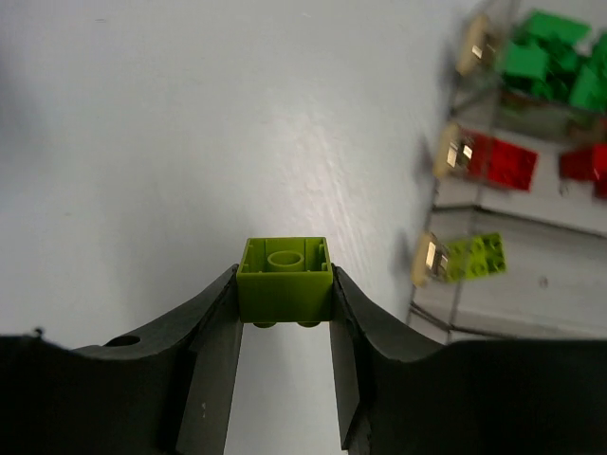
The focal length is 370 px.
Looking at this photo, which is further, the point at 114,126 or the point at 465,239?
the point at 114,126

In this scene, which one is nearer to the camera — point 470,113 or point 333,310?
point 333,310

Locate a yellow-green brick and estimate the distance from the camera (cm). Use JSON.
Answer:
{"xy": [285, 278], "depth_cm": 12.2}

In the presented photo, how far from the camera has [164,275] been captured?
279 mm

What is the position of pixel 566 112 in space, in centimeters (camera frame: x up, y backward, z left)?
(8.2, -24.8, -17.8)

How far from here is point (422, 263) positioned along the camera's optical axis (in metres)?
0.258

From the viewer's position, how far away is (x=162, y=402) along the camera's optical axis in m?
0.060

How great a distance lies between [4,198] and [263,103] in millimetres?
202

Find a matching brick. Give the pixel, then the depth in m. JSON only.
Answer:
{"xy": [479, 254], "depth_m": 0.283}

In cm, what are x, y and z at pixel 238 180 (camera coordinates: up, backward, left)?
(4.0, -28.3, 5.0)

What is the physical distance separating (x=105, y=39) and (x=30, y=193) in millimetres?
126

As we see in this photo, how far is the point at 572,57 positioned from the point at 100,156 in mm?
356

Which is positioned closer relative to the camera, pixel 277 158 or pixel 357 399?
pixel 357 399

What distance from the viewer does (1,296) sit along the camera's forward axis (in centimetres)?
26.9

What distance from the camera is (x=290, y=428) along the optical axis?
29.1 centimetres

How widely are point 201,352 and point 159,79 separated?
25.6 centimetres

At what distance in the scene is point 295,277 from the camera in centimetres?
12.2

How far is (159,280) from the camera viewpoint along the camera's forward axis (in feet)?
0.915

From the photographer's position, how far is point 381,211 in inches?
11.58
